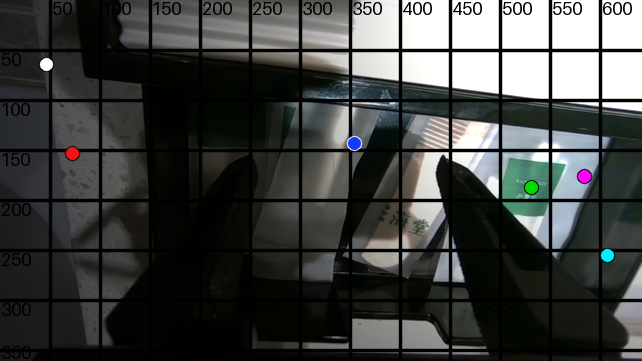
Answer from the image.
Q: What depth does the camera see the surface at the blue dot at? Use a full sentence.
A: Seen from the camera, the surface at the blue dot lies at a depth of 145 mm.
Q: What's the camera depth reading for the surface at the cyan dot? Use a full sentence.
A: The distance from the camera to the surface at the cyan dot is 156 mm.
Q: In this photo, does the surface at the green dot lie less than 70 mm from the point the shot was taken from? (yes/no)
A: no
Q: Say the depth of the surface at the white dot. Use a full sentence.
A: The photo places the surface at the white dot at a depth of 144 mm.
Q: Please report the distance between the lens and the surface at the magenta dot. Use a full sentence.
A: The z-distance from the camera to the surface at the magenta dot is 158 mm.
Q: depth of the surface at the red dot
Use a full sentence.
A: The surface at the red dot appears at a camera distance of 157 mm.
